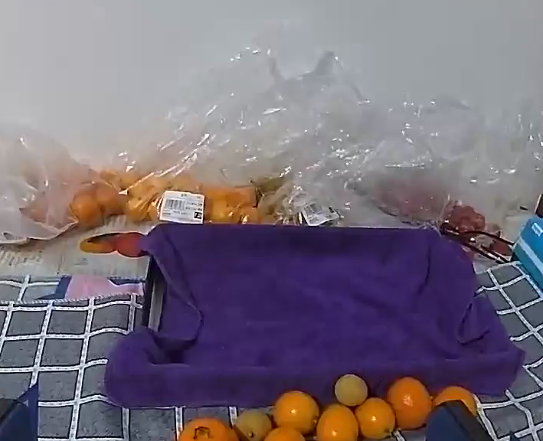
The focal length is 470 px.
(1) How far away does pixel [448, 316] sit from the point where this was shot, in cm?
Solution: ~45.3cm.
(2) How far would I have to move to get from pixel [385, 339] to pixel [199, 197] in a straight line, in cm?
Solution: ~26.6cm.
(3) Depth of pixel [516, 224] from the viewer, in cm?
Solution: ~65.6cm.
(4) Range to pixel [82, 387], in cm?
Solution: ~33.4cm.
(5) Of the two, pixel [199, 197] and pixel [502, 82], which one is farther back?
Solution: Pixel [502, 82].
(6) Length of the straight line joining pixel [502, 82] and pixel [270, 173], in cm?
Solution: ~40.0cm.
